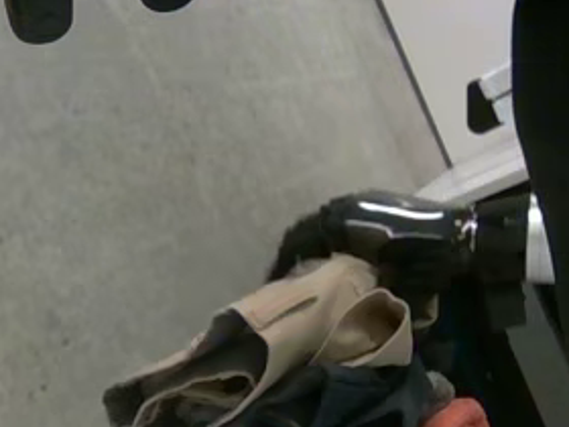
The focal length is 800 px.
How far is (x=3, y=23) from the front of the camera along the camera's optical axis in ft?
3.49

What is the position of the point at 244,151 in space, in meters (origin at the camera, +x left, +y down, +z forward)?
(0.077, -0.112, 1.522)

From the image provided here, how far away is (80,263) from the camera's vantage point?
3.316 feet

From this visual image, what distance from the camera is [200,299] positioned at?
121.0 cm

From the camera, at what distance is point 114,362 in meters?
0.99

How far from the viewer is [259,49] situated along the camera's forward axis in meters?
1.76

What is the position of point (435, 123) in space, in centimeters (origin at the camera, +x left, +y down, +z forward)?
(-45.2, -26.6, 255.7)

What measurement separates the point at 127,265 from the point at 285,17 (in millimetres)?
1047

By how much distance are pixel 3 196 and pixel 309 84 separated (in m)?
1.11

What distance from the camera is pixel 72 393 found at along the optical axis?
0.90 metres

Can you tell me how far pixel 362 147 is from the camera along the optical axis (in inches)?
82.88

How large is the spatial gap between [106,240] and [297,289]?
59.5cm

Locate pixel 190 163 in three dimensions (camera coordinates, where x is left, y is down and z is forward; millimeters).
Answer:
(159, -80, 1340)

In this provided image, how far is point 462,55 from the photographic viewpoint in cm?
243.5

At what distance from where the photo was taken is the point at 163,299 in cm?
113.3
